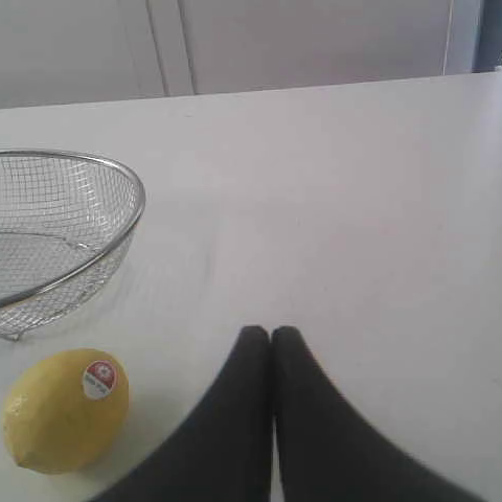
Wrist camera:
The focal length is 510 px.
nearest pick (the lemon, the basket)	The lemon.
the lemon aperture needed	0.060 m.
